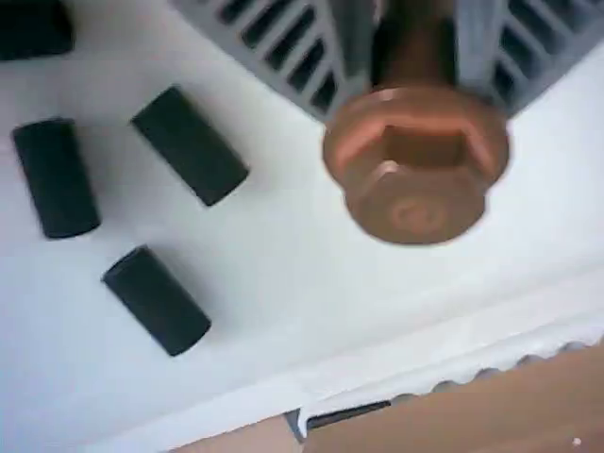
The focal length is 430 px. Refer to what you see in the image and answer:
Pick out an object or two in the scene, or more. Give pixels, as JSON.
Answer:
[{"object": "copper hex-head bolt", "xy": [415, 165]}]

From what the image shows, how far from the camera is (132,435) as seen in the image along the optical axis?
0.23m
